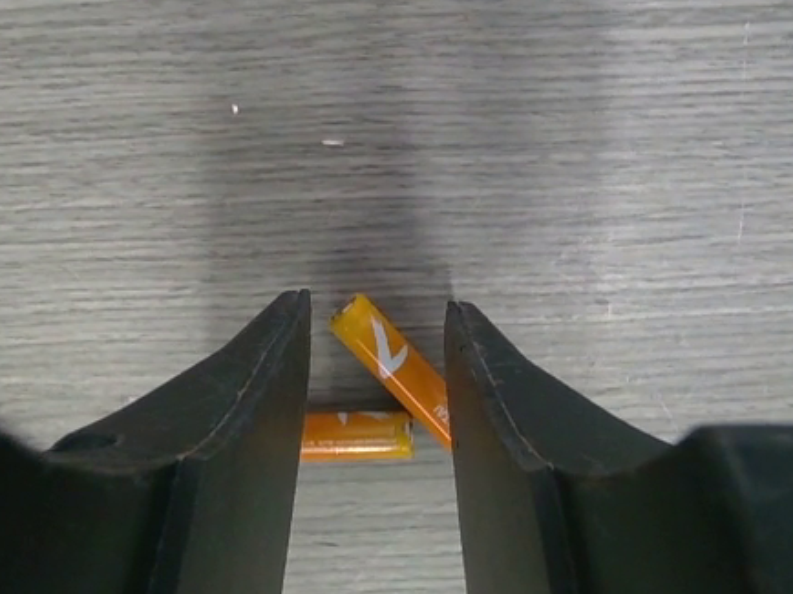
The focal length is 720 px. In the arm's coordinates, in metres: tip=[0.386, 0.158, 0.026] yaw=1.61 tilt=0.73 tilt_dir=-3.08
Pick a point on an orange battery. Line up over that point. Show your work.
Orange battery: pixel (359, 324)
Spot straight below the gripper: (375, 311)
Offset right in the picture ~ -0.003 m
Offset up in the picture ~ -0.003 m
Picture right, in the arm's axes = (cos(yaw), sin(yaw)) = (cos(1.61), sin(1.61)) = (-0.039, 0.999)
Picture up, in the arm's axes = (-sin(yaw), cos(yaw)) = (-0.999, -0.039)
Move = offset right * picture right + offset up * picture up = -0.003 * (-0.039, 0.999) + (-0.003) * (-0.999, -0.039) = (0.003, -0.003) m
Goal = tip + move = (0.386, 0.158) + (0.003, -0.003) = (0.389, 0.155) m
Distance to move = sqrt(0.003**2 + (-0.003)**2) = 0.004 m
Lined up to begin with (within 0.02 m)? 0.004 < 0.02, so yes
